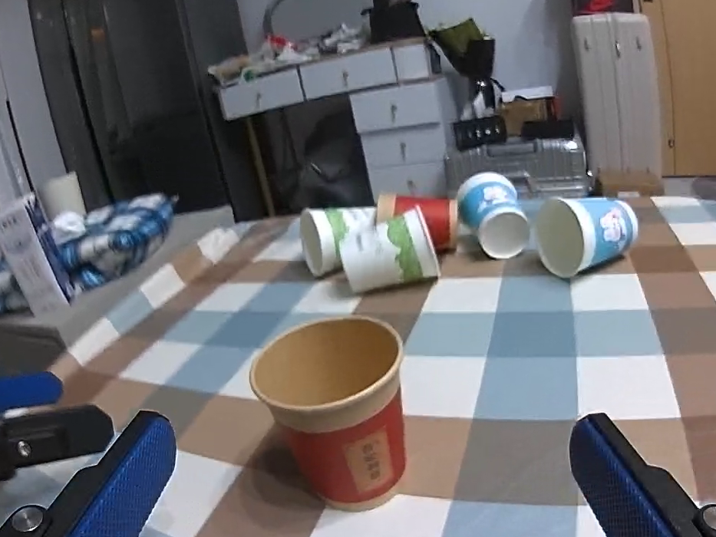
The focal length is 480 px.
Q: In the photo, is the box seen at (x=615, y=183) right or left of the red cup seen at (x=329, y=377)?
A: Right.
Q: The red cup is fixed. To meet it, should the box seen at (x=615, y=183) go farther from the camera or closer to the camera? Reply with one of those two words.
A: Closer.
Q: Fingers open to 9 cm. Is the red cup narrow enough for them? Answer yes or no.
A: Yes.
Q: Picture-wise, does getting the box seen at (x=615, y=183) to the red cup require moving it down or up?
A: Down.
